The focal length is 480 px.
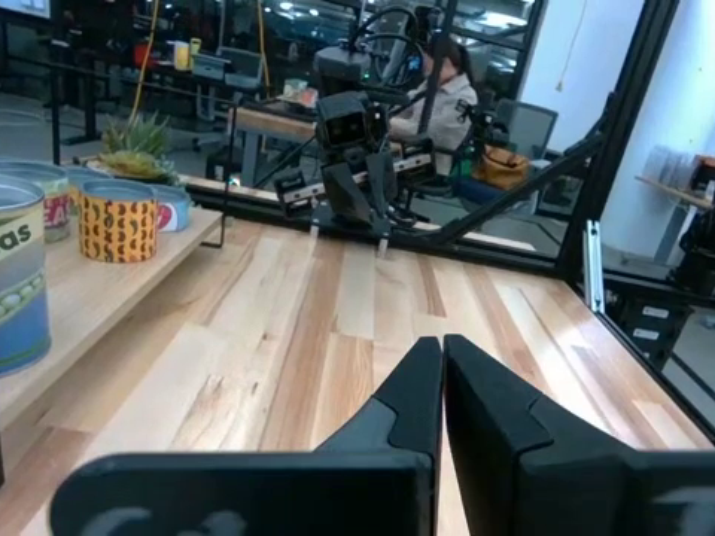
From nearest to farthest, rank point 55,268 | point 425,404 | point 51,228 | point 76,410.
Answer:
1. point 425,404
2. point 76,410
3. point 55,268
4. point 51,228

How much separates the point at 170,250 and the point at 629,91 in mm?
665

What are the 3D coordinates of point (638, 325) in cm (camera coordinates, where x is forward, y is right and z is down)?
(78.8, 48.2, 9.9)

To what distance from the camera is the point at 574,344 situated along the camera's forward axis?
56.3cm

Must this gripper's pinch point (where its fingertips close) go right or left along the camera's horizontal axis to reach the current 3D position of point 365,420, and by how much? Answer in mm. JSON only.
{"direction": "left", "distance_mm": 18}

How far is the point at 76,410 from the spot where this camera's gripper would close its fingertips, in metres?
0.317

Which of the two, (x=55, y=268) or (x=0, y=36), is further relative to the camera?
(x=0, y=36)

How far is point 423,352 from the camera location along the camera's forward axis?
0.095 m

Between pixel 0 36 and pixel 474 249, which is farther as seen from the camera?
pixel 0 36

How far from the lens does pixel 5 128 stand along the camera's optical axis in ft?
11.211

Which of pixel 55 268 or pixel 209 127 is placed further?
pixel 209 127

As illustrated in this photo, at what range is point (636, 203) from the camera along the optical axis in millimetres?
3674

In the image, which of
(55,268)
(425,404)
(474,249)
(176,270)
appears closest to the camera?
(425,404)

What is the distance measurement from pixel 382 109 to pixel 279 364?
11.68 inches

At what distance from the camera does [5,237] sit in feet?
0.847

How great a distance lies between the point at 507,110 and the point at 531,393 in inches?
142.73

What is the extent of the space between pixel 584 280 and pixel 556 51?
152.22 inches

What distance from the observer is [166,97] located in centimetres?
349.0

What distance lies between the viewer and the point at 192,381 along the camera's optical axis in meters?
0.385

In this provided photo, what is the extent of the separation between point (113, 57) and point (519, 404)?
4.042 metres

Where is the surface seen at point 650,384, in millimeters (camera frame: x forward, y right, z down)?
(500, 321, 128)

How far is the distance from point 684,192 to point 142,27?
402.8 cm

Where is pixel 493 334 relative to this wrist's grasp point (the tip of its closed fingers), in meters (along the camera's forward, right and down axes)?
(0.445, 0.141, 0.057)

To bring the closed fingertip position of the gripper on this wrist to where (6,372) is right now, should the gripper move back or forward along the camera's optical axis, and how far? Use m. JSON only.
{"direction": "forward", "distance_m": 0.175}

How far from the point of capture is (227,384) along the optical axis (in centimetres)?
39.0

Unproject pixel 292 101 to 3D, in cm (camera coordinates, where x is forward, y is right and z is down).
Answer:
(212.8, -27.6, -72.1)

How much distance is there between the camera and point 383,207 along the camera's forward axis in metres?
0.512
